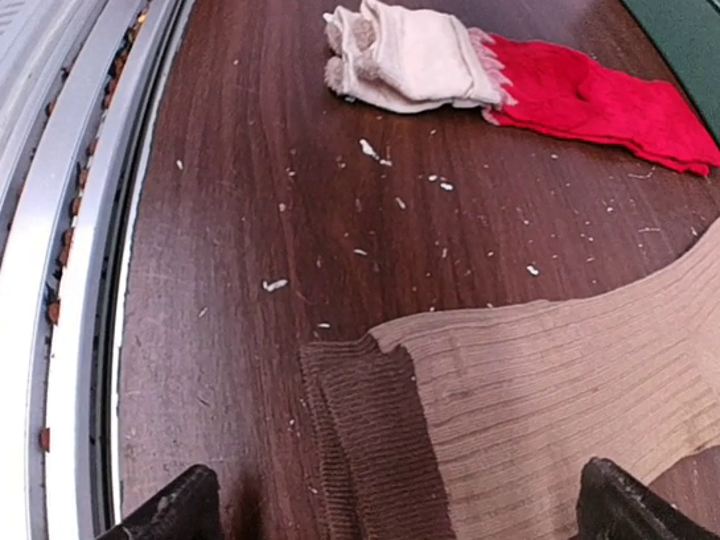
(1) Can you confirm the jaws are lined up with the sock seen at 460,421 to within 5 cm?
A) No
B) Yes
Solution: B)
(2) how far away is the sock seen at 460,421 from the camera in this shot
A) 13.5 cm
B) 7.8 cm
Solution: A)
